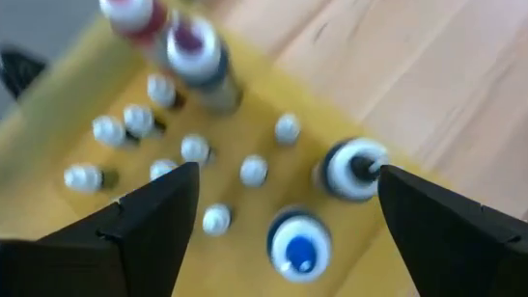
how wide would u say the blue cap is 1.5 cm
